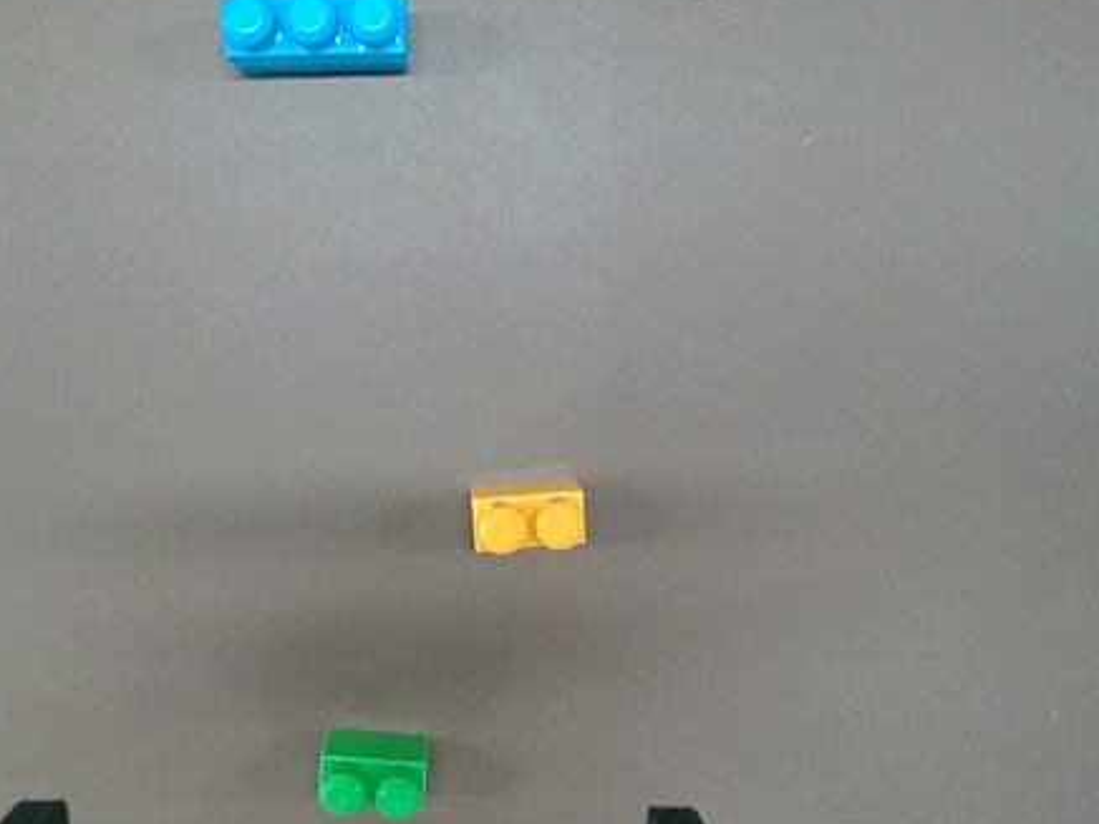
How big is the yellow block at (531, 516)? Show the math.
Physical size ~ 6.0 cm
Opposite edges: (472, 521), (583, 512)
Apparent size = sqrt((583 - 472)**2 + (521 - 512)**2) = 111 px
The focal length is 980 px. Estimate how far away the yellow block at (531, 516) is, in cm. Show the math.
Distance from the camera = focal length * physical size / apparent size = 980 * 6.0 / 111 = 53.0 cm
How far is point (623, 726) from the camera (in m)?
0.604
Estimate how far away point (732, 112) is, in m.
0.544
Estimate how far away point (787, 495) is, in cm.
57.9
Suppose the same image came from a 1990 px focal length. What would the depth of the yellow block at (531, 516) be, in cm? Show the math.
Distance from the camera = focal length * physical size / apparent size = 1990 * 6.0 / 111 = 107.6 cm
